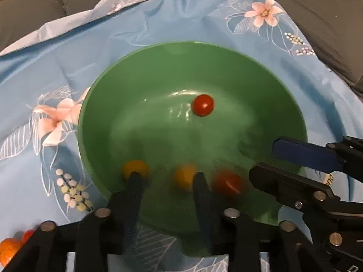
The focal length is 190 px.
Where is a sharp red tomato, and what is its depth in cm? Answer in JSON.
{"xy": [203, 105], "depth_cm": 23.1}
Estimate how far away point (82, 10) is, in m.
0.40
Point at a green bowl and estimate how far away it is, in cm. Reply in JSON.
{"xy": [232, 72], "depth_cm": 22.0}
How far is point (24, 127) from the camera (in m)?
0.20
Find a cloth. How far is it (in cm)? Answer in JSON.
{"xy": [17, 102], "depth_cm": 26.7}
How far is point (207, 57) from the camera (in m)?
0.22
